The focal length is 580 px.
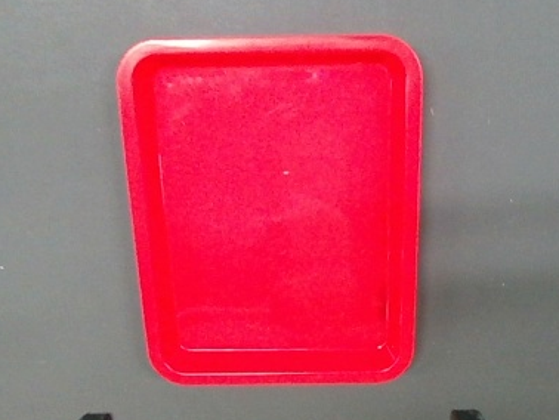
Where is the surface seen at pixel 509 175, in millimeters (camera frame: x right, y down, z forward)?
(219, -33, 532)

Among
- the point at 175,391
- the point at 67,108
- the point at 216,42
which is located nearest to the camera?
the point at 216,42

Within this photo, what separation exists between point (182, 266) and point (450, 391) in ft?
1.015

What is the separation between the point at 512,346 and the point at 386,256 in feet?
0.548

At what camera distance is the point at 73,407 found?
2.063 ft

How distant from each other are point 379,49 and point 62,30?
0.283 meters

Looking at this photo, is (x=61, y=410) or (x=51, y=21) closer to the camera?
(x=51, y=21)

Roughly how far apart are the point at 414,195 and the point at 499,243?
104mm

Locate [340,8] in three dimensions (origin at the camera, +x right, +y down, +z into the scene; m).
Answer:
(0.055, -0.178, 0.509)

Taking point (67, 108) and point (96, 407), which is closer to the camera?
point (67, 108)

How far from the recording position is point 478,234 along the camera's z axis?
548 millimetres

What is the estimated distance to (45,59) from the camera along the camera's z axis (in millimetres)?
540

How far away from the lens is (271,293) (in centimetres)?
57.9

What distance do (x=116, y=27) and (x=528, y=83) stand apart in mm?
376

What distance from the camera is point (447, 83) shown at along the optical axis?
0.517 meters

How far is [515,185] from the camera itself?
0.534 m

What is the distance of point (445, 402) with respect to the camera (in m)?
0.595

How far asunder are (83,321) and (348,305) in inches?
10.77

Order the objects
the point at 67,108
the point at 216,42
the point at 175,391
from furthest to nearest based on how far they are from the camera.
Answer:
the point at 175,391 > the point at 67,108 > the point at 216,42

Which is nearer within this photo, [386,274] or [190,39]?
[190,39]

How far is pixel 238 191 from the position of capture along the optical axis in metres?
0.556

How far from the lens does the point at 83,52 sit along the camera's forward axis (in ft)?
1.759

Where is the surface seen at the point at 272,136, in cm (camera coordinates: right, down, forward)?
(-0.5, -6.8, 54.1)
